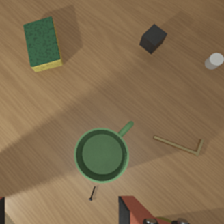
Q: Tell me the distance from the camera to the block at (152,39). Roughly is fine. Don't use digits.
A: Thirty-nine centimetres
Q: the depth at the sponge at (42,44)? Roughly is fine. Don't use digits.
A: Thirty-eight centimetres
Q: What's the distance to the mug at (102,153) from the camera position? Roughly is fine. Don't use digits.
A: Thirty-seven centimetres
Q: What distance separates the point at (119,50) from the mug at (102,153)? Roughly is fine. Don't use digits.
A: Twenty-two centimetres
Q: camera to the cap at (214,61) distance pls
Roughly is fine. Don't use digits.
A: Forty centimetres
Q: Looking at this photo, what's the depth of the point at (17,84)? Roughly is fine. Don't use digits.
A: Forty centimetres
